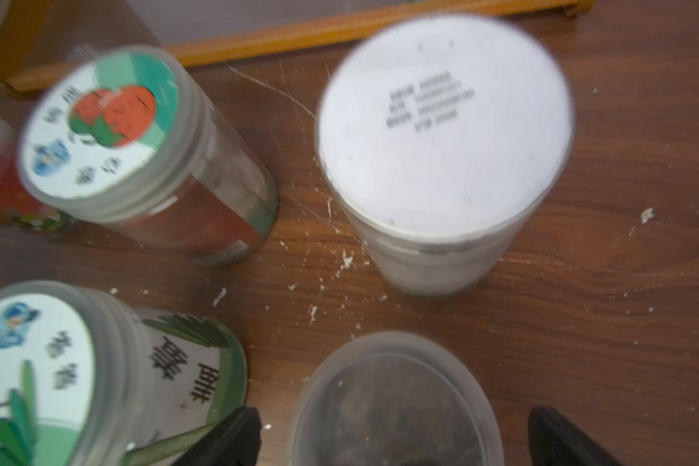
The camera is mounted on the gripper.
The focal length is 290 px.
- The printed jar at (134, 155) — how wide is it in reality, in centimetres? Roughly is fine.
= 8
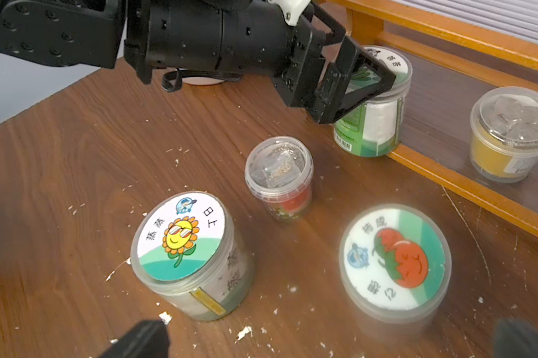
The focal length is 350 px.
- The small cup at (279, 162) — how wide is it in reality, in centimetres? Roughly is fine.
= 8
